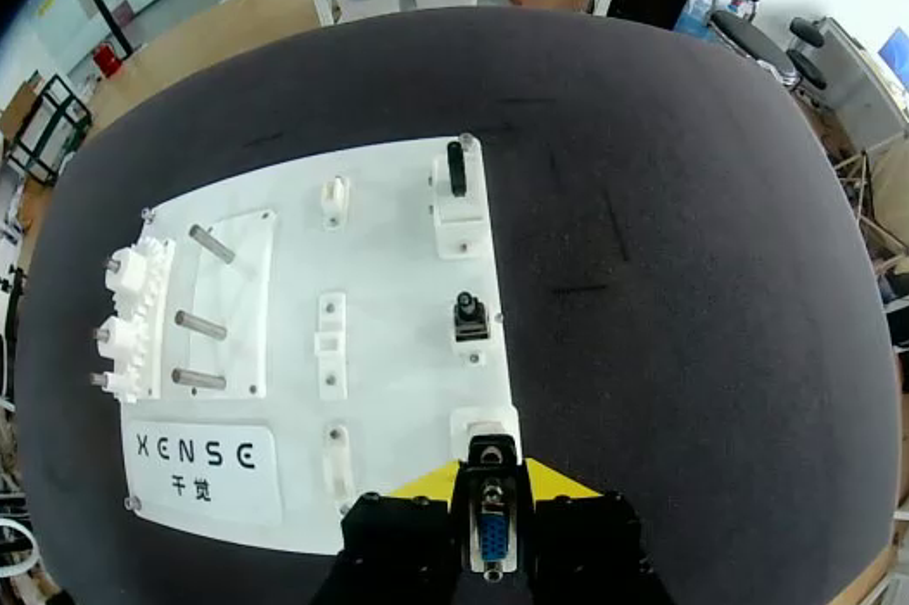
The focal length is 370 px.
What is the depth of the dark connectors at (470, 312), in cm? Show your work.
Real span ≈ 2.2 cm
Edge pixels: (469, 292), (472, 339)
Apparent span = √((472 − 469)² + (339 − 292)²) = 47 px
Distance from the camera = focal length × real span / apparent span = 370 × 2.2 / 47 = 17.3 cm
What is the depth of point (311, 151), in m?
0.218
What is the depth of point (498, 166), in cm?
22.8
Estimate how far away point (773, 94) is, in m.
0.310
